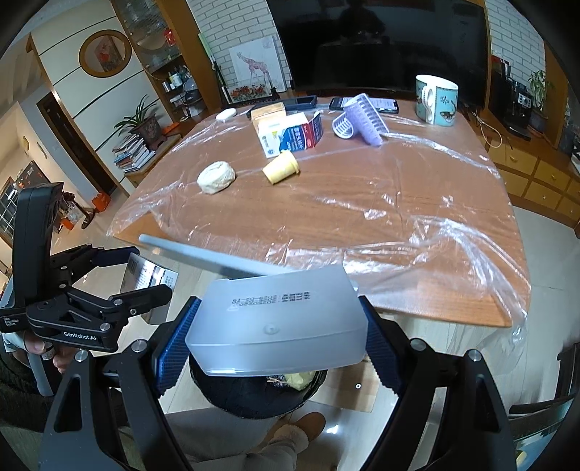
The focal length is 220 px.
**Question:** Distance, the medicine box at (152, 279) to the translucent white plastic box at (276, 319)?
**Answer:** approx 0.131 m

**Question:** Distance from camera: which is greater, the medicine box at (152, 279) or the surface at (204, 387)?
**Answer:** The surface at (204, 387) is farther.

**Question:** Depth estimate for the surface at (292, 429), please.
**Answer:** Its depth is about 0.636 m.

